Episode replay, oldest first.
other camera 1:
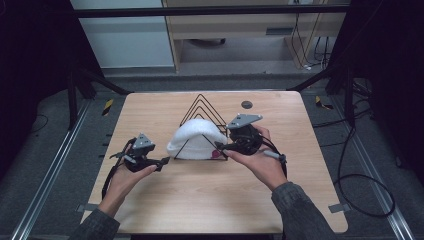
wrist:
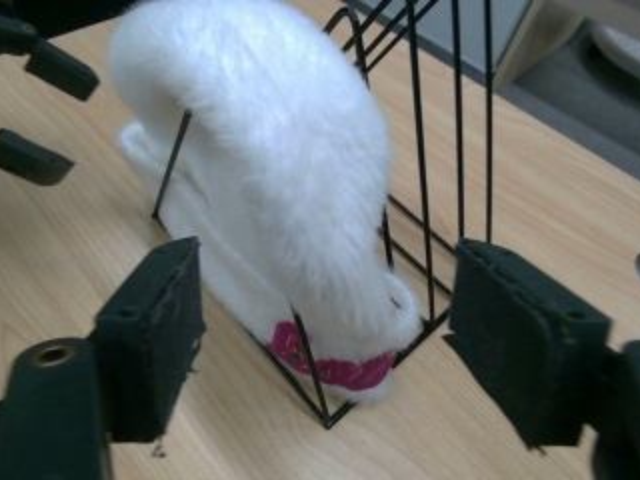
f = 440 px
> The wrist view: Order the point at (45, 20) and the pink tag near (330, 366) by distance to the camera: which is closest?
the pink tag near (330, 366)
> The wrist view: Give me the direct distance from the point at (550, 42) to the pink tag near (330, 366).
172.7cm
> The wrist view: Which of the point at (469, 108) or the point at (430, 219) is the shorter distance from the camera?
the point at (430, 219)
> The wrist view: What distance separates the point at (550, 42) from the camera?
156.3cm
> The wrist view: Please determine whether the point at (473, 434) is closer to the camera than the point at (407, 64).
yep
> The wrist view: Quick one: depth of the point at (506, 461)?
25.2cm
